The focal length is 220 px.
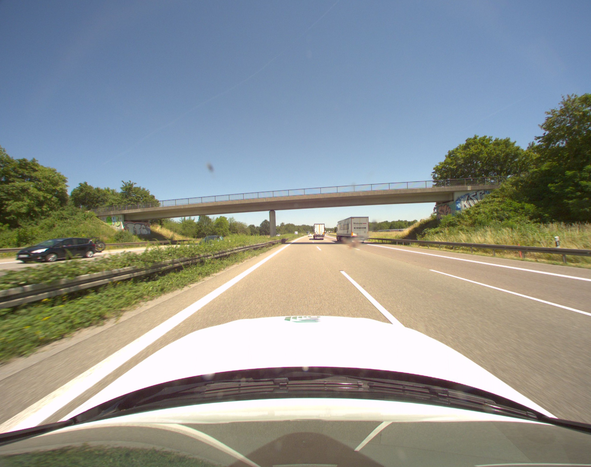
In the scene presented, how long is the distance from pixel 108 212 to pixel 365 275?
153 feet

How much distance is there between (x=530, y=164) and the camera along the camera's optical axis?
3360 cm

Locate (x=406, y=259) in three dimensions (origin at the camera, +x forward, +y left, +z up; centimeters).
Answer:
(1275, -616, -155)

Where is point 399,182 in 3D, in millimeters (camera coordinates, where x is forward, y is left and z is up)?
(30405, -13758, 6762)

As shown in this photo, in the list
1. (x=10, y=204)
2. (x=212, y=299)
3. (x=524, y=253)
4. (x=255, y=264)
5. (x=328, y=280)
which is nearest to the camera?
(x=212, y=299)

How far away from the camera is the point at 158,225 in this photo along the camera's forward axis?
50.8 metres

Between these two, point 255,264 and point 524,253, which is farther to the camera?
point 524,253

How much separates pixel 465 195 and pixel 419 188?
579 centimetres

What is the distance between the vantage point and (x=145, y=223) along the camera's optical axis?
42917mm

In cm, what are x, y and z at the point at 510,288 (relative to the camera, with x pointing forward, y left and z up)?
(597, -569, -150)

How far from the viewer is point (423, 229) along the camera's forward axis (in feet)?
109

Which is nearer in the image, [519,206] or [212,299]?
[212,299]

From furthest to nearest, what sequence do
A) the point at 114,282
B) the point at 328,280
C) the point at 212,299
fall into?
the point at 328,280 > the point at 114,282 > the point at 212,299

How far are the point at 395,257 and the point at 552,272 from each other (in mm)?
6432

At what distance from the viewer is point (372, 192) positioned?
30781mm

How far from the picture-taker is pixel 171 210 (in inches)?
1468

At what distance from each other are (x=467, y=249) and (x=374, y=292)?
19.1 metres

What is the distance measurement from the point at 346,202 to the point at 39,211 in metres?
46.3

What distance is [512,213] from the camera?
22.4 m

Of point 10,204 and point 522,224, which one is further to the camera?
point 10,204

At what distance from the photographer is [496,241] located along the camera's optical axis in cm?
1785

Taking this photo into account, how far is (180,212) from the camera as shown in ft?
125

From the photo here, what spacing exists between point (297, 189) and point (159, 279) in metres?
27.2
